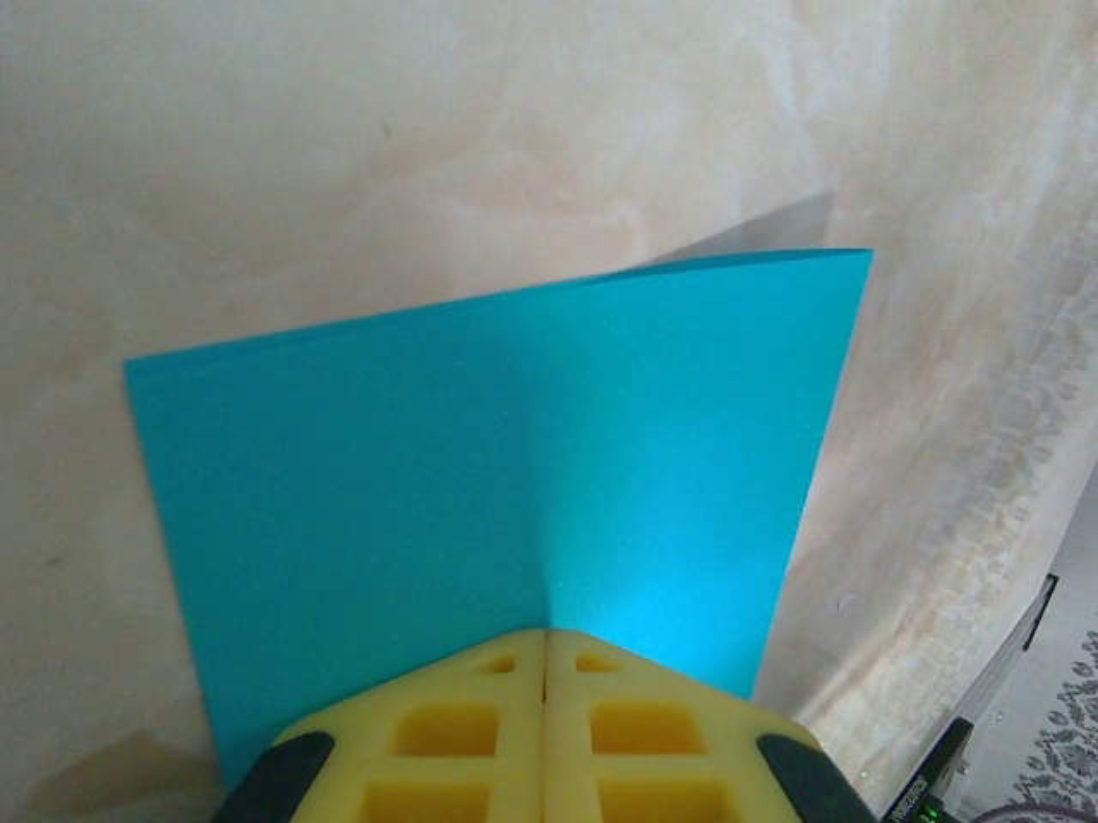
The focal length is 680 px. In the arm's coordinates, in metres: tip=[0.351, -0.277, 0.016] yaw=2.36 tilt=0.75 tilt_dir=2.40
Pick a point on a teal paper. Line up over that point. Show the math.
Teal paper: at (395, 489)
Spot straight below the gripper: (537, 659)
Error right in the image ≈ -0.020 m
Error up in the image ≈ 0.036 m
Image right, in the arm's axes = (cos(yaw), sin(yaw)) = (cos(2.36), sin(2.36)) = (-0.710, 0.704)
Image up, in the arm's axes = (-sin(yaw), cos(yaw)) = (-0.704, -0.710)
Move = error right · image right + error up · image up = -0.020 · (-0.710, 0.704) + 0.036 · (-0.704, -0.710) = (-0.011, -0.040) m
New position = tip + move = (0.351, -0.277) + (-0.011, -0.040) = (0.340, -0.317) m
Distance to move = √((-0.011)² + (-0.040)²) = 0.041 m
Lined up already (within 0.02 m)? 0.041 ≥ 0.02, so no
